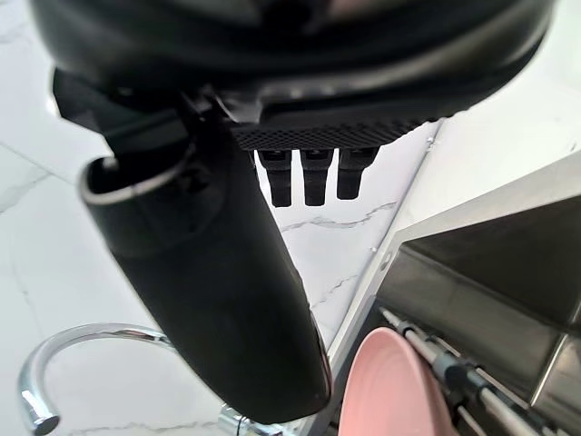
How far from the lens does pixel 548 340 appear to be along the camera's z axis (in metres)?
0.280

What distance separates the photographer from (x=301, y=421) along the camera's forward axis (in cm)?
37.4

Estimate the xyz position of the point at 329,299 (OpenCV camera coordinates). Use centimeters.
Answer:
(6.6, 14.2, 49.9)

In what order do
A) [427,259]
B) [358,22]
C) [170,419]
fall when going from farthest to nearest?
[170,419], [427,259], [358,22]

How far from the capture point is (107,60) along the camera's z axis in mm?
43

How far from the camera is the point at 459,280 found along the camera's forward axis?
0.998 feet

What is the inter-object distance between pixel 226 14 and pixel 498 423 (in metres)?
0.182

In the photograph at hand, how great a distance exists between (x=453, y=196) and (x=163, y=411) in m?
0.630

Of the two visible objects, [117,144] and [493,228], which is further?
[493,228]

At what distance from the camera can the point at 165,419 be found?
51.9 centimetres

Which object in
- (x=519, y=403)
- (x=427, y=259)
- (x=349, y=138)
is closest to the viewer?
(x=349, y=138)

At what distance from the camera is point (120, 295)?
53.1 cm

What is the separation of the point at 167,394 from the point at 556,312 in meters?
0.607

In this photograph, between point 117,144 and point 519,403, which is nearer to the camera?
point 117,144

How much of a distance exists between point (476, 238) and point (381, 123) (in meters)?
0.174

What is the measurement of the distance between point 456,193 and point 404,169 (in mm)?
145

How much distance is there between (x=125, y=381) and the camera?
536 millimetres

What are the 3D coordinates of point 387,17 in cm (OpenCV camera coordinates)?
(1.4, -2.9, 3.9)

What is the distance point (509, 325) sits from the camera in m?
0.288

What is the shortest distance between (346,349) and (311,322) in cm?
29.5

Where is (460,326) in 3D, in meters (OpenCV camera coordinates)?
(0.187, 0.117, 0.303)

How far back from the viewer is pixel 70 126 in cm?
55.2

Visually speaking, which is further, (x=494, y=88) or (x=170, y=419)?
(x=170, y=419)
